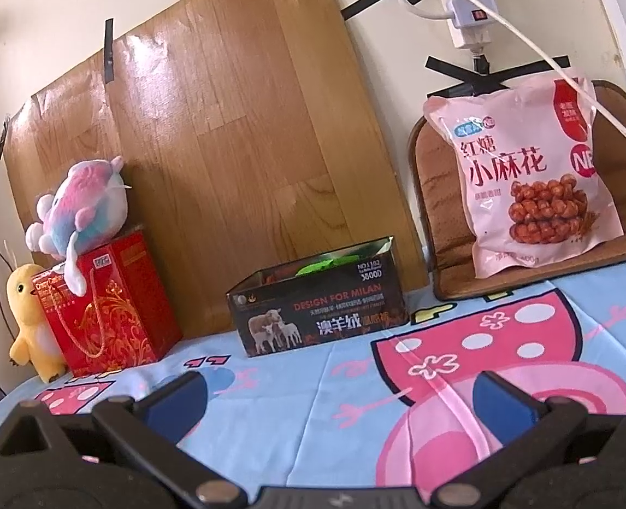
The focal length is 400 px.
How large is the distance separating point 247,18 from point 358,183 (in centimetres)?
30.2

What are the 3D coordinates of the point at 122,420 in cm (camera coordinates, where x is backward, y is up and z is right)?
(-7.8, -3.6, -4.3)

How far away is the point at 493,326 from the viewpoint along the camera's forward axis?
35.5 cm

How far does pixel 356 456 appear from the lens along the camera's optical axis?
0.251 meters

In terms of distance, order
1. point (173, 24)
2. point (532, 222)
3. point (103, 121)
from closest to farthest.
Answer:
point (532, 222), point (173, 24), point (103, 121)

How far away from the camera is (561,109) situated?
42.4cm

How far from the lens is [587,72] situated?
0.467 meters

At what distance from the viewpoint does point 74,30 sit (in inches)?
23.53

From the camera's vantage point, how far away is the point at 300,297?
18.01 inches

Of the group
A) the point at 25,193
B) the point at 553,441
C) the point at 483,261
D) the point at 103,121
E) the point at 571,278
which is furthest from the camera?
the point at 25,193

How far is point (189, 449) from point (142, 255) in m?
0.387

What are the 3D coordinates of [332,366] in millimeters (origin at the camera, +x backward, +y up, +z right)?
(-393, -110, 19)

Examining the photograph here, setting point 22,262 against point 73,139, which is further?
point 22,262

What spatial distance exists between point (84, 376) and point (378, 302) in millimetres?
528

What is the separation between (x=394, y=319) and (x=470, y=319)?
86mm

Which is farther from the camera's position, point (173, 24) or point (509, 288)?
point (173, 24)

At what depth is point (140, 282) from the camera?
60.1 cm

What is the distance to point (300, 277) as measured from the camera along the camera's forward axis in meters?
0.454

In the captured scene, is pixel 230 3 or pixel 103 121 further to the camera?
pixel 103 121

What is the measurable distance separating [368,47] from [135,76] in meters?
0.381

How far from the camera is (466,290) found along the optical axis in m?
0.451

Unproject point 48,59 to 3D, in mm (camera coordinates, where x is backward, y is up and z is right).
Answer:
(-620, 394, -531)

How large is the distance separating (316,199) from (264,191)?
3.06 inches
